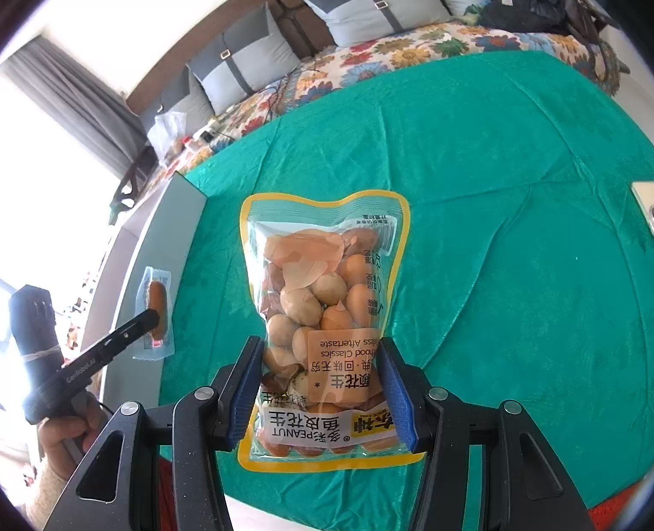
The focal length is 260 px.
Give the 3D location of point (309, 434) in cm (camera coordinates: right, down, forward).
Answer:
(-0.7, 7.1, 9.4)

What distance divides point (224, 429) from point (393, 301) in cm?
18.6

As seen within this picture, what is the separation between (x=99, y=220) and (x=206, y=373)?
6.205ft

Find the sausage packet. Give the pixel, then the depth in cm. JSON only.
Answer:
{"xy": [157, 295], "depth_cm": 21.6}

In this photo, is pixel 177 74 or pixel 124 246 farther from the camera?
pixel 177 74

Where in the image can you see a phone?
[651,210]

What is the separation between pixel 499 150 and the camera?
0.775 ft

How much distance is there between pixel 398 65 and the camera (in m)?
0.608

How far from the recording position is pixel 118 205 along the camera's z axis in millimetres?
1318

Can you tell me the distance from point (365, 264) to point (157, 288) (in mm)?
211

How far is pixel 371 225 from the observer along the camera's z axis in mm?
121

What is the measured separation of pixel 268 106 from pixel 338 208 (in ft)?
3.158

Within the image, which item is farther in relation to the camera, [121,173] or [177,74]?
[121,173]

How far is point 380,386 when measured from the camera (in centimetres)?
9.9

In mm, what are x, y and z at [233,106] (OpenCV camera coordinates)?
(-464, -814, 1109)

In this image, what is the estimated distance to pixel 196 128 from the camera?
3.986 ft

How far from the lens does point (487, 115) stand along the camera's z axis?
0.874 ft

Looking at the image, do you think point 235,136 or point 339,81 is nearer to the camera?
point 339,81

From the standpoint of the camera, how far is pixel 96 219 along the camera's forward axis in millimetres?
1342
